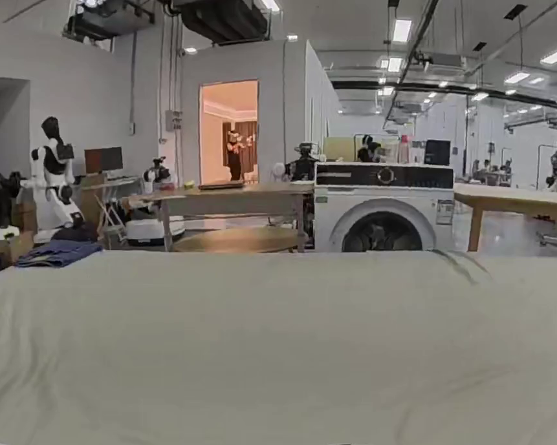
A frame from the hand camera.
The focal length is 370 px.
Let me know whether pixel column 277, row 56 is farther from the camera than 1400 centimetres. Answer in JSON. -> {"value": false}
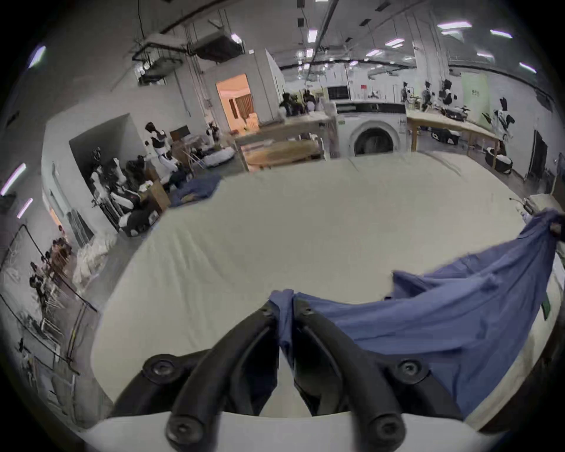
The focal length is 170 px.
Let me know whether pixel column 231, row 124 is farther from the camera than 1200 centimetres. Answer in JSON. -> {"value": false}
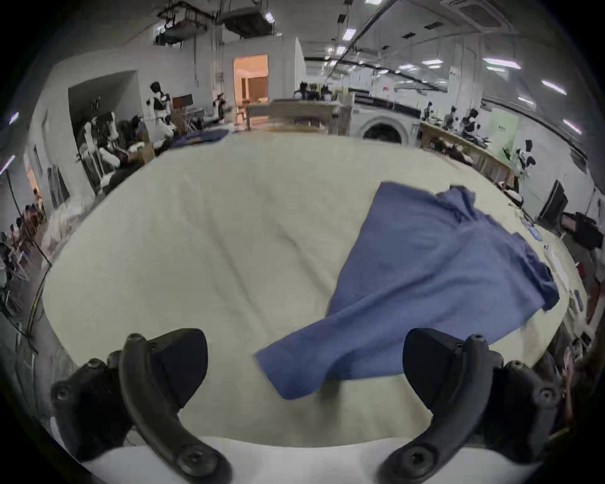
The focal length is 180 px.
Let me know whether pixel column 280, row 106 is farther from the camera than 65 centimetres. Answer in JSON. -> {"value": true}
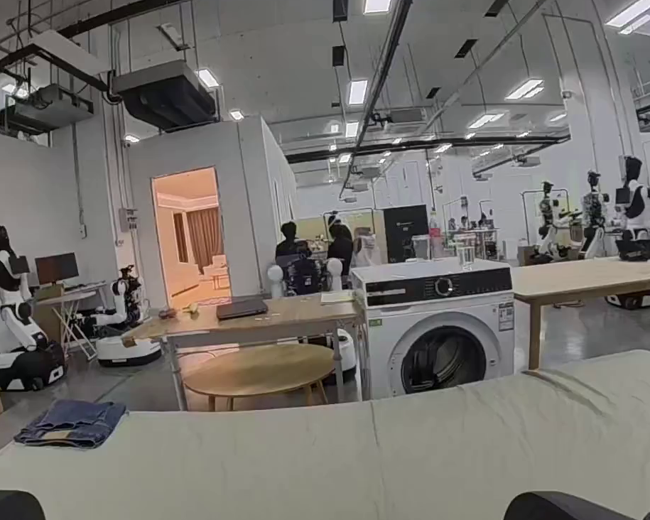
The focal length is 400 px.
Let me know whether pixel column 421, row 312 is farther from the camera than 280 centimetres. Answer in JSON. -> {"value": false}
